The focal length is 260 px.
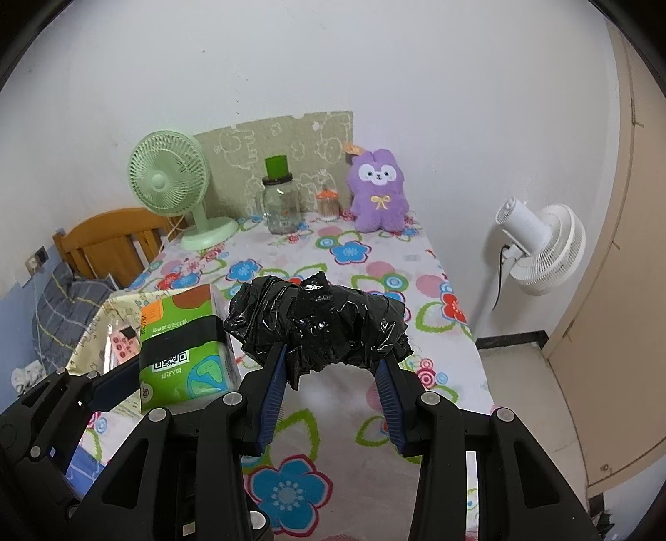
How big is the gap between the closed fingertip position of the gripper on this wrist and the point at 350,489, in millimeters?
174

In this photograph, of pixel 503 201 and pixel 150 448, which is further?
pixel 503 201

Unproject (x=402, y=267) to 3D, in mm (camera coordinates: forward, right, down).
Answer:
(472, 136, -34)

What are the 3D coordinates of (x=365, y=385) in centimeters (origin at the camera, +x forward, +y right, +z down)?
(28.8, 4.1, 12.0)

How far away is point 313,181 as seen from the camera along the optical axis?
2.206 feet

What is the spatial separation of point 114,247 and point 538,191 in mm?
1611

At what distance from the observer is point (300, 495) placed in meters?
0.19

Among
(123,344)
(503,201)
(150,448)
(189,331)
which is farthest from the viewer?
(503,201)

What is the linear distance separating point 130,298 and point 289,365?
0.34m

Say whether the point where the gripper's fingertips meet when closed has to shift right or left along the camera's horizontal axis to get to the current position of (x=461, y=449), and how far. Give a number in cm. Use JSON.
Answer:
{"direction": "right", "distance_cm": 3.4}

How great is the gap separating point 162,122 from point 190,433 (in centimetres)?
85.8

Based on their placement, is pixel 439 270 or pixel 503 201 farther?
pixel 503 201

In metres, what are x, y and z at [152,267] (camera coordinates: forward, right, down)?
(0.556, -0.469, -0.046)

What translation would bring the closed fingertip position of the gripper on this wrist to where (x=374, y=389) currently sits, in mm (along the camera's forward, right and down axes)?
(153, 50, 86)

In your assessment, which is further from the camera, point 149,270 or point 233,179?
point 233,179

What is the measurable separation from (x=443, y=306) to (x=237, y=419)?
1.228ft

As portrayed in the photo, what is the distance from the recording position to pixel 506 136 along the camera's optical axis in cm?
52.4

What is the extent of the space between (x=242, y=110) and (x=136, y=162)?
1.022 feet

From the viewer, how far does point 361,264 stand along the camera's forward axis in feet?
1.61

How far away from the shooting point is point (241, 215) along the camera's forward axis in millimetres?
740

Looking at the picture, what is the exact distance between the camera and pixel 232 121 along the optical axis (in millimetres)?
561

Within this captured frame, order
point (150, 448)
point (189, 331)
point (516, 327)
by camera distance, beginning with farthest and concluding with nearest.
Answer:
point (516, 327), point (189, 331), point (150, 448)

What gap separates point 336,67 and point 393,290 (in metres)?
0.56

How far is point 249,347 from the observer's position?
0.406 feet

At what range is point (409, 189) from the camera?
2.193 ft

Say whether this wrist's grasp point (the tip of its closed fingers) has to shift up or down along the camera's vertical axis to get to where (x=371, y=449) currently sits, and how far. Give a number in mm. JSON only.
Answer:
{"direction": "down", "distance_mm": 134}

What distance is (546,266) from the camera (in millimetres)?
480
